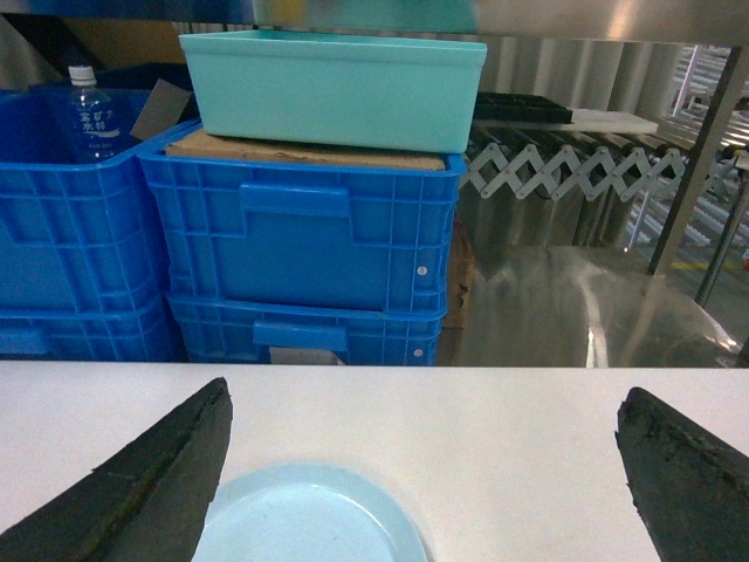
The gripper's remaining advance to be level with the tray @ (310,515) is 14.1 cm.
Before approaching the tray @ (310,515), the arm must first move 6.3 cm to the left and 25.1 cm down.
